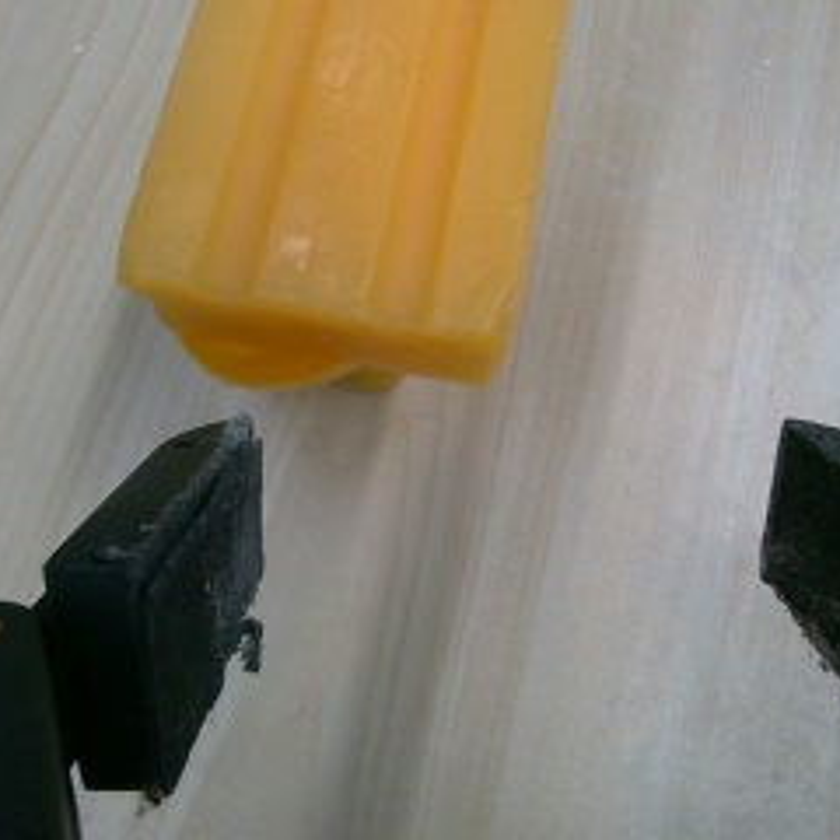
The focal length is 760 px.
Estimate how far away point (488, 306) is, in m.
0.128
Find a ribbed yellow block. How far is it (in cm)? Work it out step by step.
Location: (327, 236)
Opposite edges: (138, 194), (533, 194)
Apparent size = 533 - 138 = 395 px
Physical size: about 6.9 cm
Depth = focal length * physical size / apparent size = 760 * 6.9 / 395 = 13.3 cm
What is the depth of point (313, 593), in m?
0.202
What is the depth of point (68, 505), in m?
0.207
